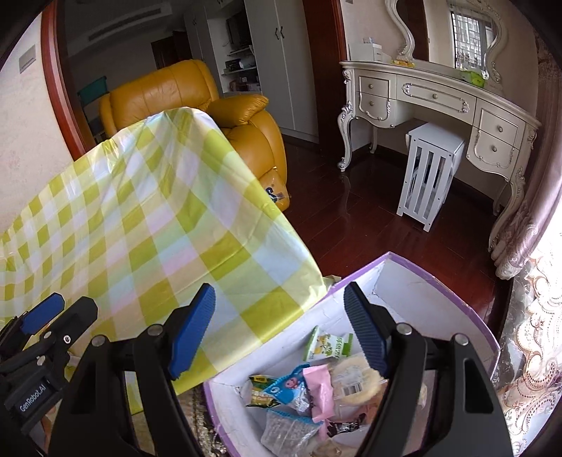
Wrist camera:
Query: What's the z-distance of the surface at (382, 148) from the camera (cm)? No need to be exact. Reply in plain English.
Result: The camera is separated from the surface at (382, 148) by 155 cm.
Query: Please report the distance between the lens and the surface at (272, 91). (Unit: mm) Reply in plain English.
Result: The estimated depth of the surface at (272, 91) from the camera is 1869 mm.
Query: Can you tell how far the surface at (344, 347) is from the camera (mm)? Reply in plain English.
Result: The surface at (344, 347) appears at a camera distance of 279 mm.
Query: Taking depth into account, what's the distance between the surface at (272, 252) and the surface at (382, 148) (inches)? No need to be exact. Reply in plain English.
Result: The distance of the surface at (272, 252) from the surface at (382, 148) is about 67 in.
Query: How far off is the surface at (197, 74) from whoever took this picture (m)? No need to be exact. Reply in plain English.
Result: The camera sees the surface at (197, 74) at a depth of 1.11 m.
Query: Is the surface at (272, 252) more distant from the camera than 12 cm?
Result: Yes
